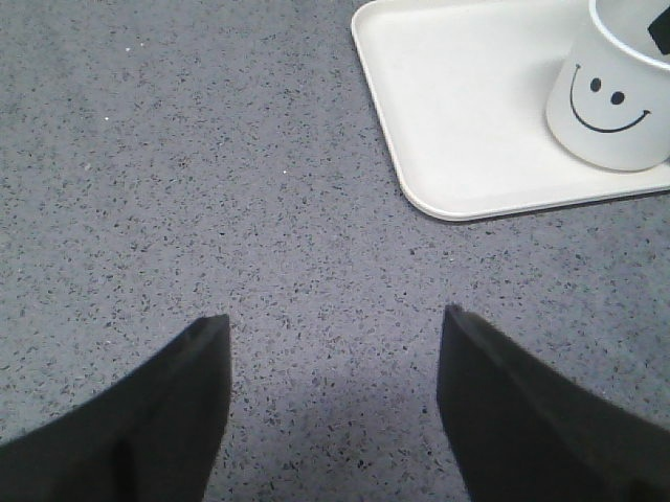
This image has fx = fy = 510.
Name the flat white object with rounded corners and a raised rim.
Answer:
a white tray
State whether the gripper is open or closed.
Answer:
It's open.
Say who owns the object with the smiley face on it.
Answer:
I can't tell who owns it from the photo.
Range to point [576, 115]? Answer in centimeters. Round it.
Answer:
32
